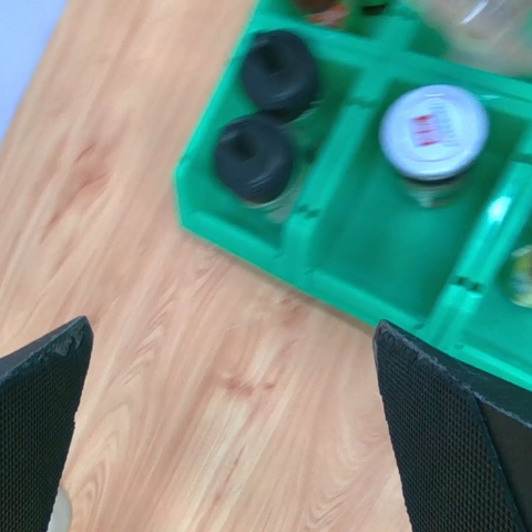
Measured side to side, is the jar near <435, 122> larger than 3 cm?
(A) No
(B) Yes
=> B
